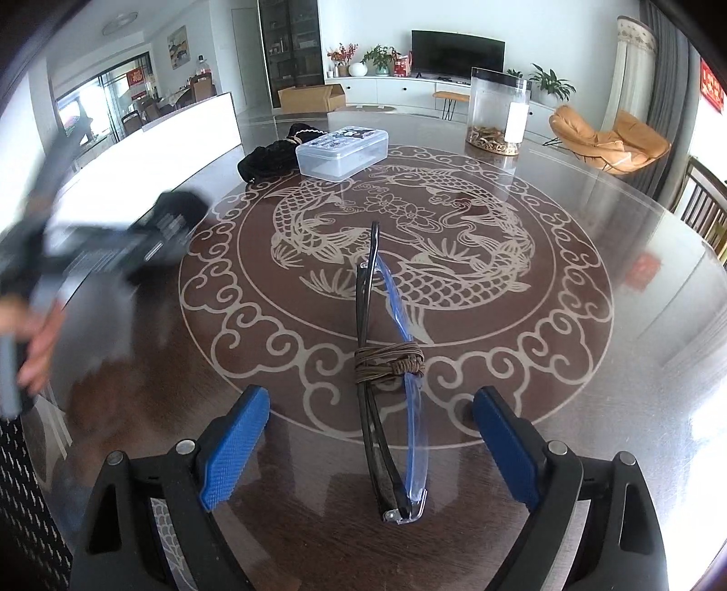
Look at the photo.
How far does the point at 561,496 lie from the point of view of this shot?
0.04 meters
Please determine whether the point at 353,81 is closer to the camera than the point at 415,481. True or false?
False
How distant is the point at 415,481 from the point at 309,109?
3.01 meters
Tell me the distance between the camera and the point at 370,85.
2.08 meters
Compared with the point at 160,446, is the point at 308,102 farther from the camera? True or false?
True
